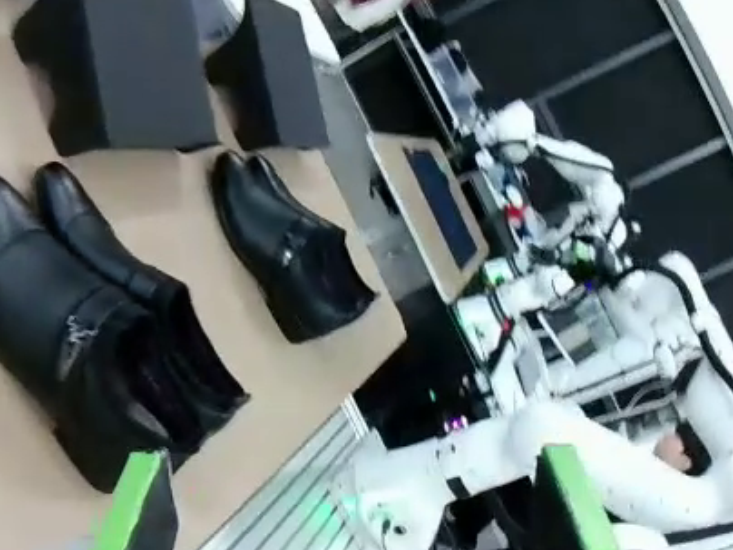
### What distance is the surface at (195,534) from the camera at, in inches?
21.1 inches.

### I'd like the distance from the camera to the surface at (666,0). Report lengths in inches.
151.6 inches.

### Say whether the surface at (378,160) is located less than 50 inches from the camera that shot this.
Nope.

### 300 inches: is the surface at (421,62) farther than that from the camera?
Nope.

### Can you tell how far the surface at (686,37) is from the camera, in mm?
3873 millimetres.

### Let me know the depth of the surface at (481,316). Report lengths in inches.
85.1 inches.

